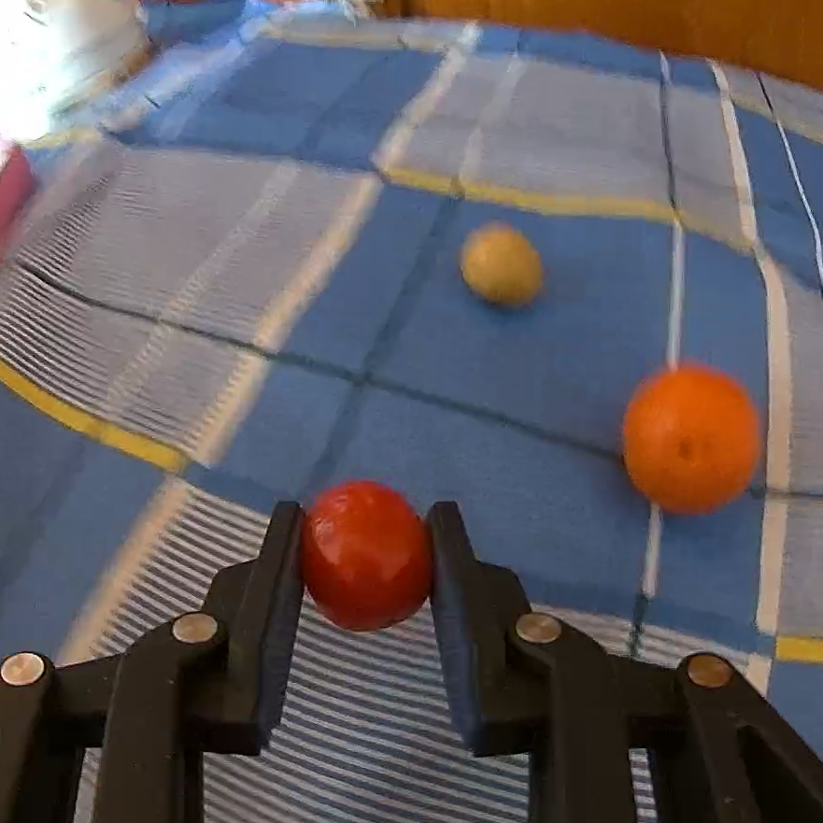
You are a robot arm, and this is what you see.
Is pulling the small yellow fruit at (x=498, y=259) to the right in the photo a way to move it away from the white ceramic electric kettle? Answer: yes
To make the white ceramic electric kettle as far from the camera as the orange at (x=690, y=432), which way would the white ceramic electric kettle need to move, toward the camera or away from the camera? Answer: toward the camera
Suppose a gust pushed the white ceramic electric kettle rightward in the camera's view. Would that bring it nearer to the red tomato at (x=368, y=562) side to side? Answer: yes
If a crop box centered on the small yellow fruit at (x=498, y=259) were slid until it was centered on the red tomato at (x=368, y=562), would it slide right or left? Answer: left
